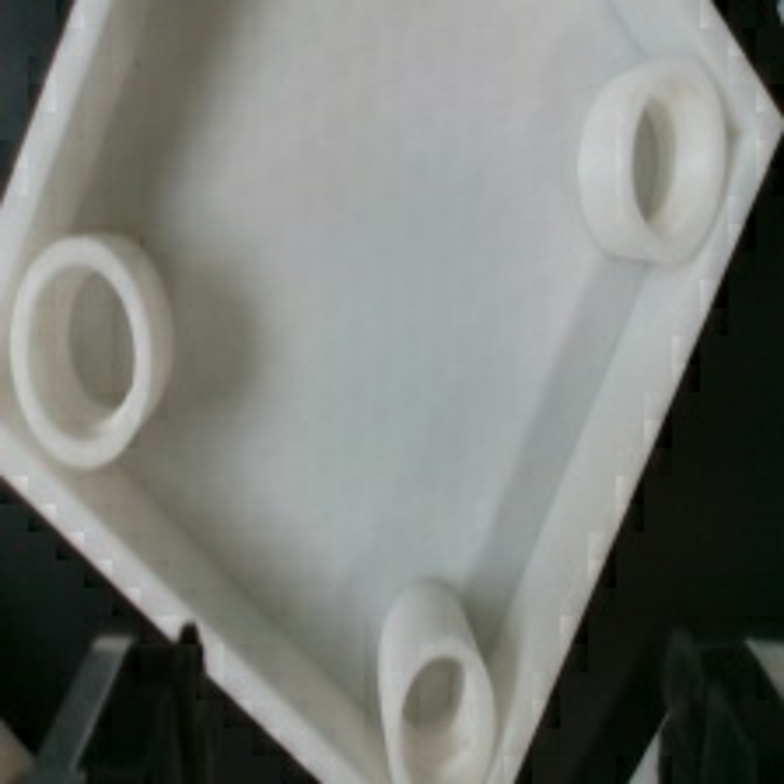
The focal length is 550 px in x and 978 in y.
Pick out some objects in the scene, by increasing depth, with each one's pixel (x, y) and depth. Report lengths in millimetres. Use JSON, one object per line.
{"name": "white plastic ring", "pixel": [54, 404], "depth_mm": 142}
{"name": "white plastic ring", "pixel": [425, 628], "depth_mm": 170}
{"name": "white plastic tray", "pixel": [407, 351], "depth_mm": 177}
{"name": "white plastic ring", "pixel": [652, 162], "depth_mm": 180}

